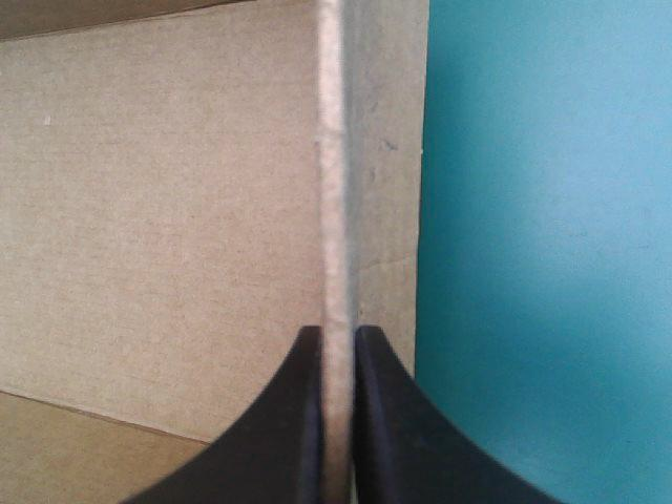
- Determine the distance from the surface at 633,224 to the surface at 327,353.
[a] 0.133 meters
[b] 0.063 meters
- [a] 0.133 meters
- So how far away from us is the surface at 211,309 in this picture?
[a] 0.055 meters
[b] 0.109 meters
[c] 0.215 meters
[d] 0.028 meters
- [c] 0.215 meters
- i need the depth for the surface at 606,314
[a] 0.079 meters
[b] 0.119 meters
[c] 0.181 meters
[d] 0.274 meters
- [c] 0.181 meters
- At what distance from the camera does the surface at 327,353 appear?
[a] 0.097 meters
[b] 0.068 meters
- [a] 0.097 meters
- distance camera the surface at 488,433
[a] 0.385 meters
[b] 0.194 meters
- [b] 0.194 meters
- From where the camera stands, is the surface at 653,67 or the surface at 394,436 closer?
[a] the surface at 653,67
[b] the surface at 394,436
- [b] the surface at 394,436
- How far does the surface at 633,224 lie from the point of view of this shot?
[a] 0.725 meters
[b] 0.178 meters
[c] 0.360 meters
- [b] 0.178 meters
